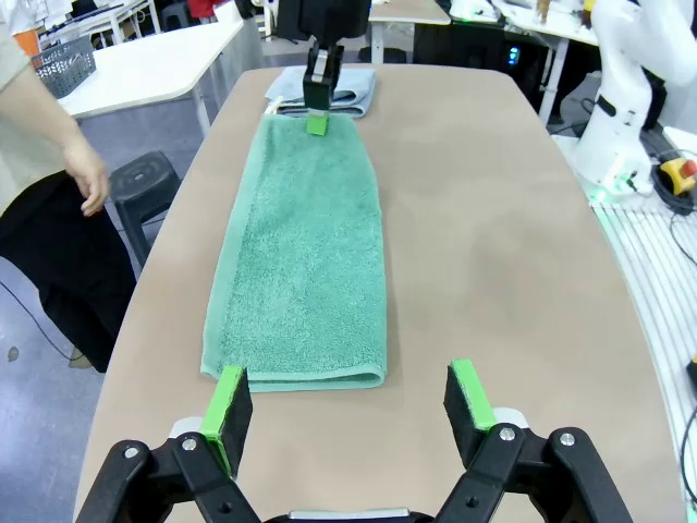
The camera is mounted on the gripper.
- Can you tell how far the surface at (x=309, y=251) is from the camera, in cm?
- 44.5cm
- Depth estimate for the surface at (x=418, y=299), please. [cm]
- 40.6cm
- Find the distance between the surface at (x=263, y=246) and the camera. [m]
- 0.449m
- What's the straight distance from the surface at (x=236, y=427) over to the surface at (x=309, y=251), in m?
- 0.336m
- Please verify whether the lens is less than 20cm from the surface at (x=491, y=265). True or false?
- False
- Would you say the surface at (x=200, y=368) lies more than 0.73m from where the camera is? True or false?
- False
